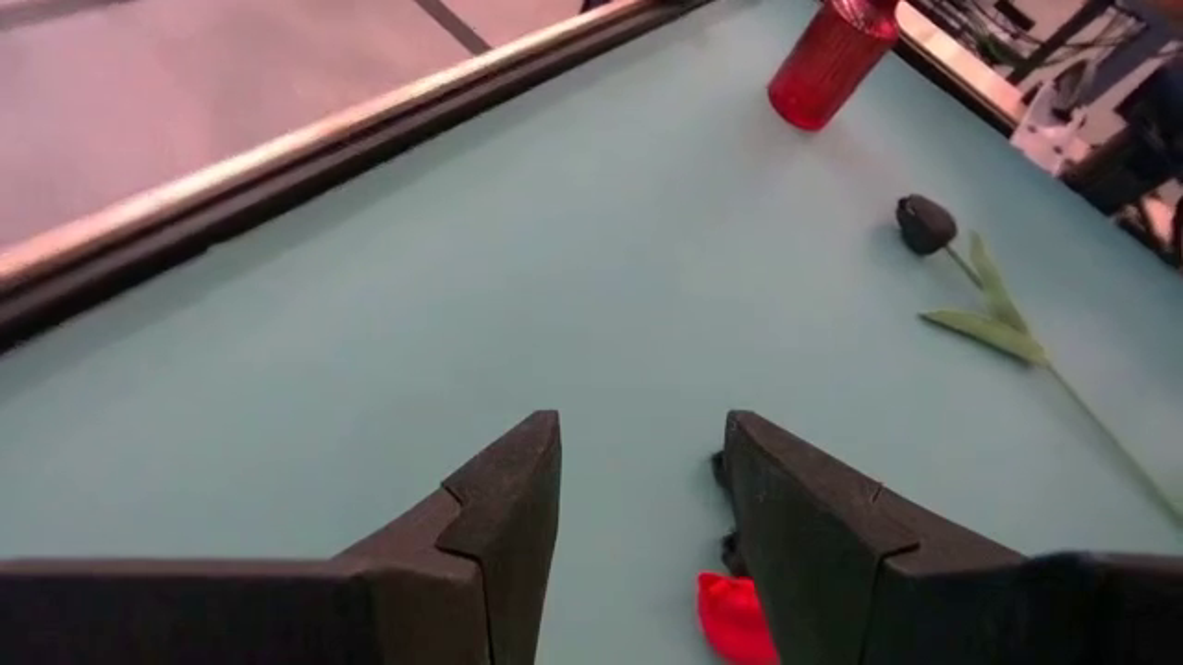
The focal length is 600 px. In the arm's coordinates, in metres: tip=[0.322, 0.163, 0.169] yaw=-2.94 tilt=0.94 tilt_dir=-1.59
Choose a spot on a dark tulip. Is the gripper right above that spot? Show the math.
Dark tulip: at (926, 220)
Where the gripper would land: (504, 593)
Gap right in the image ≈ 0.284 m
Gap up in the image ≈ 0.260 m
Image right, in the arm's axes = (cos(yaw), sin(yaw)) = (cos(-2.94), sin(-2.94)) = (-0.980, -0.200)
Image up, in the arm's axes = (-sin(yaw), cos(yaw)) = (0.200, -0.980)
Move = gap right · image right + gap up · image up = 0.284 · (-0.980, -0.200) + 0.260 · (0.200, -0.980) = (-0.226, -0.312) m
New position = tip + move = (0.322, 0.163) + (-0.226, -0.312) = (0.096, -0.149) m
Length of the move = √((-0.226)² + (-0.312)²) = 0.385 m
Lined up (within 0.02 m)? 0.385 ≥ 0.02, so no
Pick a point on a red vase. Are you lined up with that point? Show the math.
Red vase: at (853, 34)
Where the gripper would land: (504, 593)
Gap right in the image ≈ 0.205 m
Gap up in the image ≈ 0.364 m
Image right, in the arm's axes = (cos(yaw), sin(yaw)) = (cos(-2.94), sin(-2.94)) = (-0.980, -0.200)
Image up, in the arm's axes = (-sin(yaw), cos(yaw)) = (0.200, -0.980)
Move = gap right · image right + gap up · image up = 0.205 · (-0.980, -0.200) + 0.364 · (0.200, -0.980) = (-0.128, -0.398) m
New position = tip + move = (0.322, 0.163) + (-0.128, -0.398) = (0.194, -0.235) m
Length of the move = √((-0.128)² + (-0.398)²) = 0.418 m
Lined up (within 0.02 m)? 0.418 ≥ 0.02, so no
